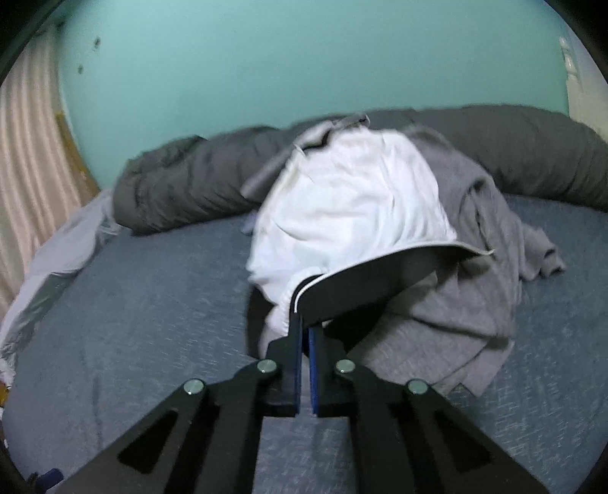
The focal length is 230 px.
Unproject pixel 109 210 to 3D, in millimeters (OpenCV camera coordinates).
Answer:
(-937, -236, 820)

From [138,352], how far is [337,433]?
12.79 inches

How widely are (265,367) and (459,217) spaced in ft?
0.907

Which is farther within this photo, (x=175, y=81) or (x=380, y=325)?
(x=175, y=81)

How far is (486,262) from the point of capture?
18.1 cm

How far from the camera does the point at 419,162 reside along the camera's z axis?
0.833 feet

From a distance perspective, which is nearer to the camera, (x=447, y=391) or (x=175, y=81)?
(x=447, y=391)

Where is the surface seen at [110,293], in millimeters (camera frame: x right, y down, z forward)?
(-500, 88, 449)

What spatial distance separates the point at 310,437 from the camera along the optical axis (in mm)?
171

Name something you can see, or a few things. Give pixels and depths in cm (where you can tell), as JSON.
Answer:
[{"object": "dark duvet", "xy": [182, 186], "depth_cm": 52.9}, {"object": "white garment", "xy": [350, 205]}]

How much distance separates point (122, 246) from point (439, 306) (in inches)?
36.85

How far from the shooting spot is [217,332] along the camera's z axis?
0.971 ft

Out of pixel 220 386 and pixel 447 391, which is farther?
pixel 447 391

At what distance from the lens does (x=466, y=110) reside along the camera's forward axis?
37.5cm

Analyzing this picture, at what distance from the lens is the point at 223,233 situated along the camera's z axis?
1.670 ft

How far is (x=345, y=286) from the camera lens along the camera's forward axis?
5.45 inches

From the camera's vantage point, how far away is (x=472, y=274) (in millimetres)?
182

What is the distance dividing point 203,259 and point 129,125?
1.035 m
